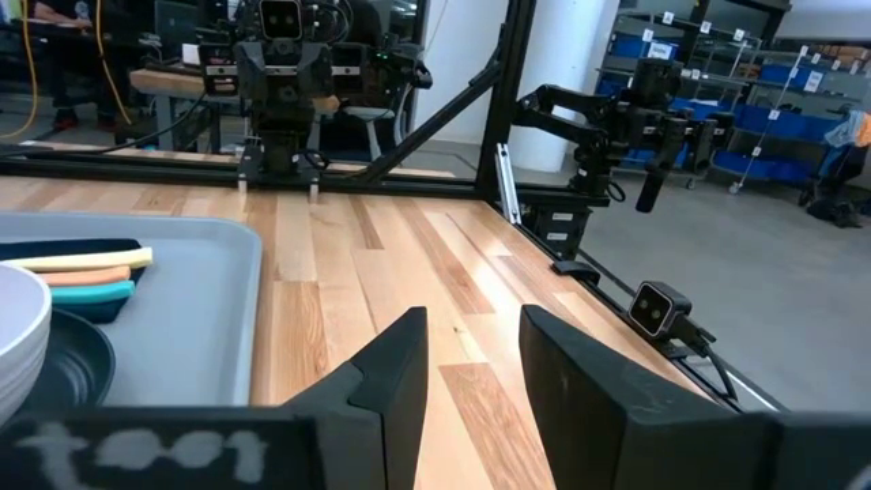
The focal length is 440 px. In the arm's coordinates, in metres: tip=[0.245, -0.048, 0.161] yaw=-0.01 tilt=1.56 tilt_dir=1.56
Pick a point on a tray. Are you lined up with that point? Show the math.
Tray: pixel (180, 334)
Spot straight below the gripper: below the image
Gap right in the image ≈ -0.197 m
Gap up in the image ≈ 0.209 m
Image right, in the arm's axes = (cos(yaw), sin(yaw)) = (cos(-0.01), sin(-0.01)) = (1.000, -0.010)
Image up, in the arm's axes = (-sin(yaw), cos(yaw)) = (0.010, 1.000)
Move = gap right * image right + gap up * image up = -0.197 * (1.000, -0.010) + 0.209 * (0.010, 1.000) = (-0.195, 0.211) m
New position = tip + move = (0.245, -0.048) + (-0.195, 0.211) = (0.050, 0.163) m
Length of the move = sqrt((-0.195)^2 + 0.211^2) = 0.287 m
Lined up (within 0.02 m)? 0.287 >= 0.02, so no
